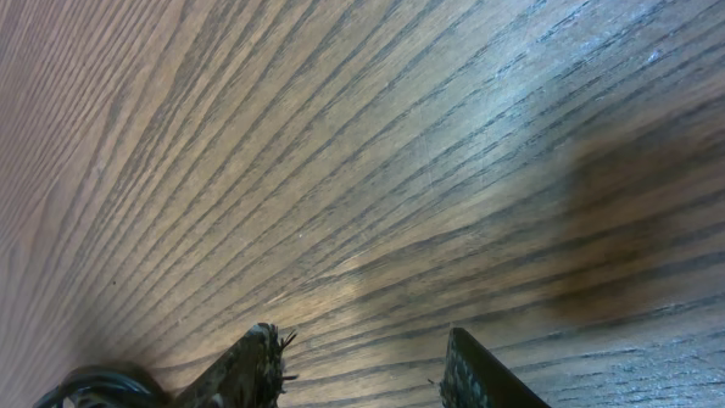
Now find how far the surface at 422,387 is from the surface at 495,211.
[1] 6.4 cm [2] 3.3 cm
1
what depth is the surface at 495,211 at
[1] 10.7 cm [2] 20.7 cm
1
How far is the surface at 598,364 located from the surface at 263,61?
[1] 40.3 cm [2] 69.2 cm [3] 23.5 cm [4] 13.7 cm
4
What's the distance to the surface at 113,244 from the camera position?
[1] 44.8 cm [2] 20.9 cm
2
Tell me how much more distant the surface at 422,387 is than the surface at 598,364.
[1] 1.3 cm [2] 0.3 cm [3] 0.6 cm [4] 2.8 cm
4
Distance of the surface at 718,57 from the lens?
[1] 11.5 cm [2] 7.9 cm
2
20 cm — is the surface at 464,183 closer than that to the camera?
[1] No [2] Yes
2
